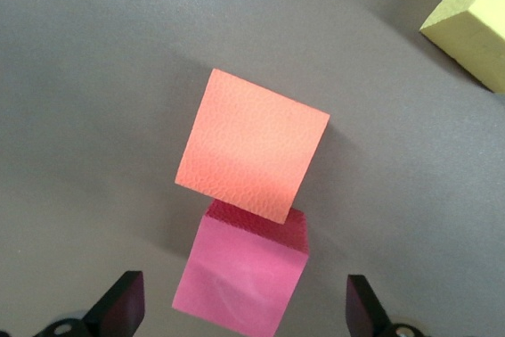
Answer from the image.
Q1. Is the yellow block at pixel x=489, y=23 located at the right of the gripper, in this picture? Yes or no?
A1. Yes.

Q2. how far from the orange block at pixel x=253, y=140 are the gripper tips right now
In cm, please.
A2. 7.3

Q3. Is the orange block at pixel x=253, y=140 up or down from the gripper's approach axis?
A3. up

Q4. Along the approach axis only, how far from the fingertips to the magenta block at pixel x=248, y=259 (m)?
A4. 0.019

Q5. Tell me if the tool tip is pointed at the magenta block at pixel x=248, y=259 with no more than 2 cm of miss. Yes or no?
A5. Yes.

